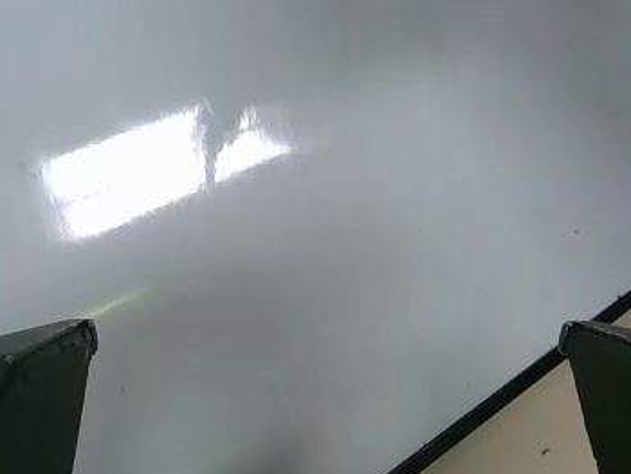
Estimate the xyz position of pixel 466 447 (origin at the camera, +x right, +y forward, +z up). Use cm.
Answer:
(3.5, 16.6, -5.0)

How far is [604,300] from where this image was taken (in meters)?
0.195

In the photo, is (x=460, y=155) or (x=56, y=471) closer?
(x=56, y=471)

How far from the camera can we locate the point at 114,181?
5.51 inches

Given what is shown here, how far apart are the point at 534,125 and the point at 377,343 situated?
7.7cm

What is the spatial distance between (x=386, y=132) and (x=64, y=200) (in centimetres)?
7.7

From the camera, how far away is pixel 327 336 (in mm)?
155

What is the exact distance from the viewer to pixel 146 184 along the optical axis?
0.469ft

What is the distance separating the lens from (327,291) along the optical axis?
0.515 feet

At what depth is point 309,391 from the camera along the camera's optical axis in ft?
0.492

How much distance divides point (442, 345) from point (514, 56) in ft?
0.266

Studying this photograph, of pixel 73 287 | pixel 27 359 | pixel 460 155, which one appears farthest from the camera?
pixel 460 155

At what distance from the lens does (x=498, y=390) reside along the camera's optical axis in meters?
0.173

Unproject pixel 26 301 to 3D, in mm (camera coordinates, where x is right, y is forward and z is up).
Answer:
(-54, 129, -12)

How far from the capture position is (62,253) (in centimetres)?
13.3

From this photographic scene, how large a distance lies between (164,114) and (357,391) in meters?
0.072

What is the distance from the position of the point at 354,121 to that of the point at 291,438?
7.4 cm

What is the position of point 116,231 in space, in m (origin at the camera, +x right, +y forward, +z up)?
(-0.039, 0.138, 0.001)

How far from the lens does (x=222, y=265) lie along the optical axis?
147 mm

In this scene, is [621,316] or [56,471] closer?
[56,471]

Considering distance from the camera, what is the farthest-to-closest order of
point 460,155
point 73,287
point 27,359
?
point 460,155, point 73,287, point 27,359

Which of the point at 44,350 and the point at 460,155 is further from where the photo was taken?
the point at 460,155

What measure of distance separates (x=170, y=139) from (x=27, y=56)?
1.24 inches
